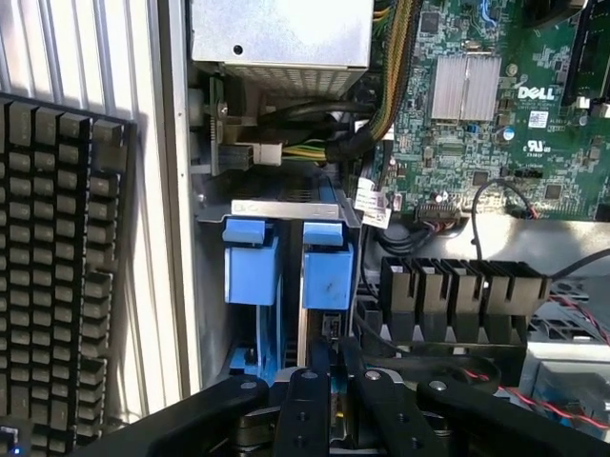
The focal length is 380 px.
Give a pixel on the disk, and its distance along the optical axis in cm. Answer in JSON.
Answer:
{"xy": [326, 276], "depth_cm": 16.4}

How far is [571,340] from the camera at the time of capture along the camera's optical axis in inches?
9.47

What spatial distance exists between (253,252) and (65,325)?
25.3 centimetres

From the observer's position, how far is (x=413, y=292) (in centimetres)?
23.4

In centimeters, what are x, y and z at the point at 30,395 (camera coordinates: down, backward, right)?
(15.0, -34.2, -25.3)

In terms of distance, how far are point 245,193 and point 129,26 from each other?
201mm

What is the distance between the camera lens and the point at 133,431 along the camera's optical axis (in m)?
0.080

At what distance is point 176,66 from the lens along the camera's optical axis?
12.9 centimetres

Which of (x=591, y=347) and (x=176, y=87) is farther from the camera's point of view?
(x=591, y=347)

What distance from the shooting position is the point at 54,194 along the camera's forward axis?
0.946 feet

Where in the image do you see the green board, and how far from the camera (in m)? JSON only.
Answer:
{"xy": [521, 119], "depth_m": 0.275}

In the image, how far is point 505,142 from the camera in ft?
0.917

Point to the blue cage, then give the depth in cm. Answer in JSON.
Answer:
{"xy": [253, 262], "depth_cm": 16.2}

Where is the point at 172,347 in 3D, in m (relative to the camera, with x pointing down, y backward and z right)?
(0.113, -0.366, -0.130)

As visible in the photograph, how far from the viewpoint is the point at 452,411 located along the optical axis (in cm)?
9.3

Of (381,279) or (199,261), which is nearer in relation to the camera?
(199,261)

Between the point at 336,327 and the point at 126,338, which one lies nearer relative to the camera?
the point at 336,327

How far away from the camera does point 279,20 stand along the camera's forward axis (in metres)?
0.128

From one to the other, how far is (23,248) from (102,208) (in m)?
0.080

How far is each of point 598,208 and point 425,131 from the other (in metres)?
0.152
